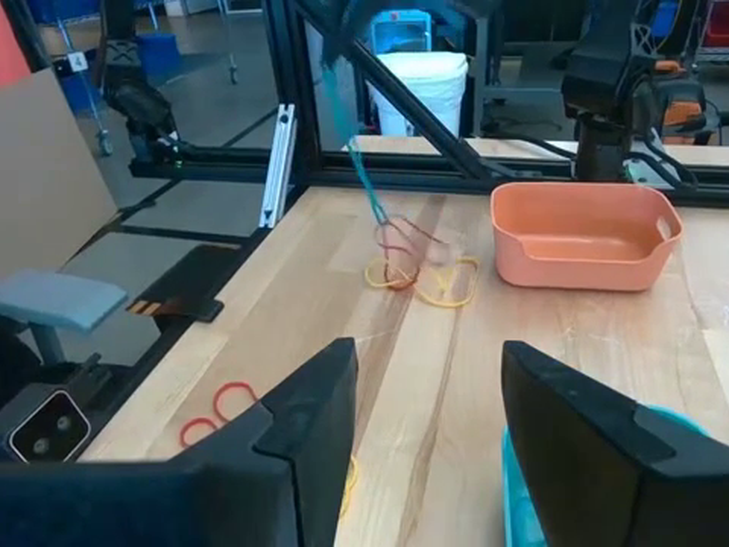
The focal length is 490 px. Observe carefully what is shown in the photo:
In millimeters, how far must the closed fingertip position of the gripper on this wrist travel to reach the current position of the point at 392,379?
264

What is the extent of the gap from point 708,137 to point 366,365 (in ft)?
6.521

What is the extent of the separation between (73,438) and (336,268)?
10.17 inches

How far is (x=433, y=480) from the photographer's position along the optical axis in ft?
0.970

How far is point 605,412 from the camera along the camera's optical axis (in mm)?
71

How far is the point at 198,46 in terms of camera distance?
166.10 inches

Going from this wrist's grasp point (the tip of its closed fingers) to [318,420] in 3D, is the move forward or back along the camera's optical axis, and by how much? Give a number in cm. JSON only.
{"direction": "back", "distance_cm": 3.7}

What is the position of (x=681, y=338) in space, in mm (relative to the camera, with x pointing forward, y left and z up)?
(371, -246, -50)

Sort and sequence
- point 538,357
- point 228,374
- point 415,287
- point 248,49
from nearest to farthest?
1. point 538,357
2. point 228,374
3. point 415,287
4. point 248,49

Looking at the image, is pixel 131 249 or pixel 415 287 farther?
pixel 131 249

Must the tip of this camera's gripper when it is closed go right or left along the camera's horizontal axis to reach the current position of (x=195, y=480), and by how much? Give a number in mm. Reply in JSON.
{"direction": "left", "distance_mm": 27}

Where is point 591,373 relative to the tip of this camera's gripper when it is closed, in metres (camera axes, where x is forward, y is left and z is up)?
(0.243, -0.151, -0.053)

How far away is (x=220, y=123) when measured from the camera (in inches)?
127.84

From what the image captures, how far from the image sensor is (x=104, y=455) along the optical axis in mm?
335

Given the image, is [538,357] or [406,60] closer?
[538,357]

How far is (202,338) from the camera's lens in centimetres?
42.4

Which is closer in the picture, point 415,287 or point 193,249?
point 415,287

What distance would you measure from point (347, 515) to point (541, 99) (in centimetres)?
281.9

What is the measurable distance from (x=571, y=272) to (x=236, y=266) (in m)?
0.323

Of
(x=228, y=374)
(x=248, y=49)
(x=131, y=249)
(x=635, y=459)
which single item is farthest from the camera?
(x=248, y=49)

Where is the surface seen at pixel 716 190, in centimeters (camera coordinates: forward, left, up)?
(52.0, -38.3, 9.0)

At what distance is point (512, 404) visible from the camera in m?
0.096

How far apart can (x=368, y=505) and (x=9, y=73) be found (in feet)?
8.486

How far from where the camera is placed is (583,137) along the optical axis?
0.534 m

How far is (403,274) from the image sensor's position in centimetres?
47.4

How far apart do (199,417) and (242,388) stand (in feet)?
0.118

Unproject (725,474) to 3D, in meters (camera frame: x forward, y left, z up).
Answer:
(0.047, -0.036, -0.020)
